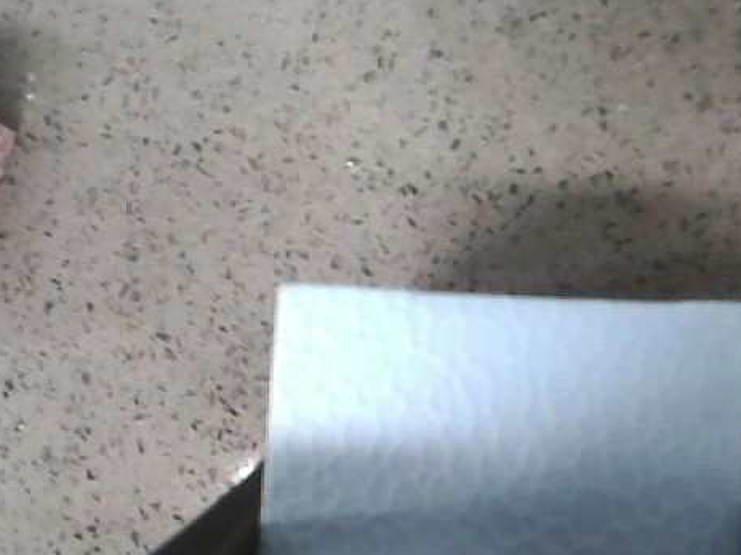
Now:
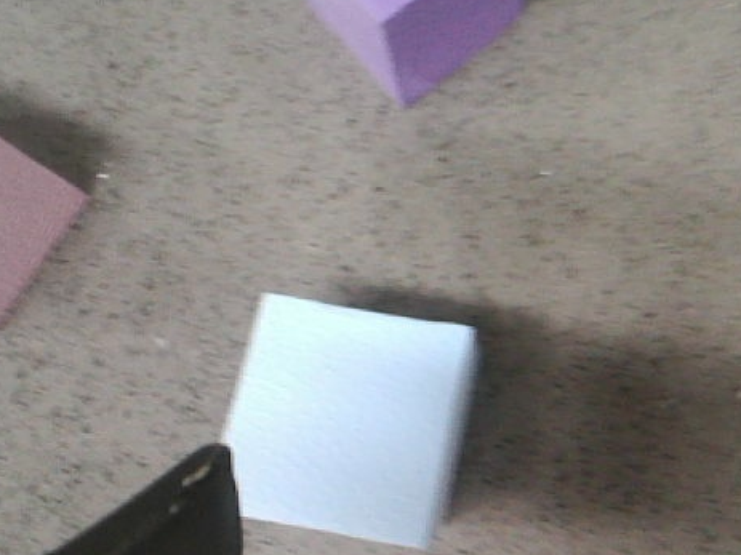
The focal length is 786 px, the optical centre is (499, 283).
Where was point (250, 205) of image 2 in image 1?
[248, 110]
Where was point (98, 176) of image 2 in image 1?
[24, 99]
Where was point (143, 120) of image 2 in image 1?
[66, 1]
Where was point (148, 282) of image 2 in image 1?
[128, 250]
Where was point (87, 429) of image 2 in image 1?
[93, 474]
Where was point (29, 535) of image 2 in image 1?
out of view
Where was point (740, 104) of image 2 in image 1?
out of view
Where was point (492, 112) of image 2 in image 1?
out of view
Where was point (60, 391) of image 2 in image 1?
[44, 424]
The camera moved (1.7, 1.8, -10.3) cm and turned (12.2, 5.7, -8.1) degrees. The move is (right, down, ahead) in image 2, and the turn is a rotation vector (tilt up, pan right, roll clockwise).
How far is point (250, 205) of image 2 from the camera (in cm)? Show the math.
Match in image 1: (248, 110)
Lens distortion: small
Corrected for the turn = (248, 110) rotated by (-12.2, -5.7, 8.1) degrees = (183, 237)
Parallax in x = 183 - 250 = -67 px
Pixels from centre = 183 - 499 = -316 px
Depth = (focal length × move right - pixels from centre × move ahead) / parallax = (786 × 1.7 - (-316) × (-10.3)) / (-67) = (1336.2 - 3254.8) / (-67) = -1918.6 / (-67) = 28.6 cm
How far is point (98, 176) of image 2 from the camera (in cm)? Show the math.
Match in image 1: (24, 99)
Lens distortion: small
Corrected for the turn = (24, 99) rotated by (-12.2, -5.7, 8.1) degrees = (-49, 191)
Parallax in x = -49 - 98 = -147 px
Pixels from centre = -49 - 499 = -548 px
Depth = (focal length × move right - pixels from centre × move ahead) / parallax = (786 × 1.7 - (-548) × (-10.3)) / (-147) = (1336.2 - 5644.4) / (-147) = -4308.2 / (-147) = 29.3 cm
